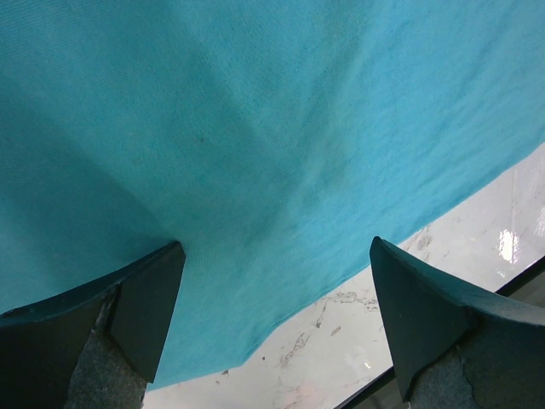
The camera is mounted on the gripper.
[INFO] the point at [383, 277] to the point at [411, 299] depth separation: 0.028 meters
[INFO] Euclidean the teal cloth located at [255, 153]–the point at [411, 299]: 0.080 meters
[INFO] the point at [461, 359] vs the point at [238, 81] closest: the point at [461, 359]
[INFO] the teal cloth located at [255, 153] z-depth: 0.139 meters
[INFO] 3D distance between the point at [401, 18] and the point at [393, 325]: 0.118 meters
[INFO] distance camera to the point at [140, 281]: 0.105 meters
